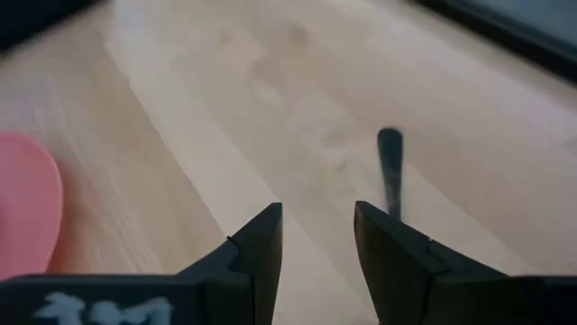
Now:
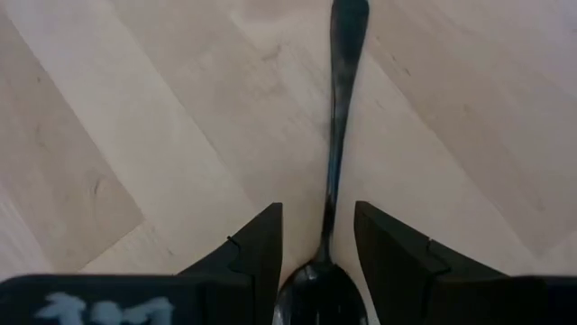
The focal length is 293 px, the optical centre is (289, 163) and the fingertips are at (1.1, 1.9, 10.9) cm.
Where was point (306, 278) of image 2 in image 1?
out of view
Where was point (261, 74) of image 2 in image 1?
[335, 180]
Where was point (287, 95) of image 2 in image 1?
[354, 193]
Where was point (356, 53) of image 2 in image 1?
[398, 163]
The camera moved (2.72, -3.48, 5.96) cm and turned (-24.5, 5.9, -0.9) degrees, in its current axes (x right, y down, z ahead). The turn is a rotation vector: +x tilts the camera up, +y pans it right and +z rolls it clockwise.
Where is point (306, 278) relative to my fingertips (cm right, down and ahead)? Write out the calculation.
Match in image 1: out of view, so can't triangulate
Depth by eye ≈ 13.5 cm
Right of the camera = (x - centre x) × depth / focal length = (306 - 289) × 13.5 / 293 = 0.8 cm
Down from the camera = (y - centre y) × depth / focal length = (278 - 163) × 13.5 / 293 = 5.3 cm
Offset = (right, down, depth) - fingertips = (0.8, 5.3, 13.5) - (1.1, 1.9, 10.9) = (-0.3, 3.4, 2.6) cm
Would the fingertips close on that exact spot? no
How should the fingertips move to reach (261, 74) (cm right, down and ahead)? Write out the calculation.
Match in image 1: (335, 180)
Lens distortion: small
With the camera's turn undone = (335, 180) rotated by (24.5, -5.9, 0.9) degrees = (307, 50)
Shift in x = 307 - 261 = 46 px
Pixels from centre = 307 - 289 = 18 px
Depth = (focal length × move right - pixels from centre × move ahead) / shift = (293 × 2.72 - 18 × 5.96) / 46 = (796.96 - 107.28) / 46 = 689.68 / 46 = 15.0 cm
Right of the camera = (x - centre x) × depth / focal length = (261 - 289) × 15.0 / 293 = -1.4 cm
Down from the camera = (y - centre y) × depth / focal length = (74 - 163) × 15.0 / 293 = -4.6 cm
Offset = (right, down, depth) - fingertips = (-1.4, -4.6, 15.0) - (1.1, 1.9, 10.9) = (-2.5, -6.5, 4.1) cm
Would the fingertips close on that exact spot? no
